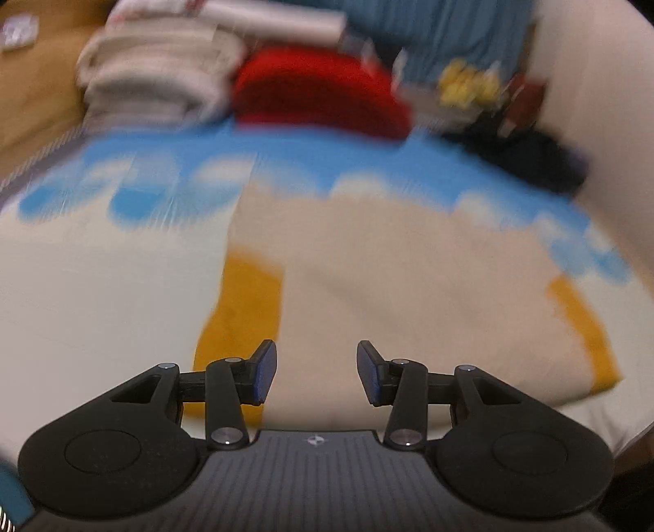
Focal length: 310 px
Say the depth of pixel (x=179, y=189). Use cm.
54.0 centimeters.
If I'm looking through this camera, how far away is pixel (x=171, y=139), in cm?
75.4 centimeters.
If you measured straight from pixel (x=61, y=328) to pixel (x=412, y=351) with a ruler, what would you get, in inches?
16.6 inches.
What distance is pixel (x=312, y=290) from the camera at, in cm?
36.5 centimeters.
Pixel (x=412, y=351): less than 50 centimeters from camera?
Yes.
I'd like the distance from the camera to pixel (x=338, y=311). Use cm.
34.7 centimeters.
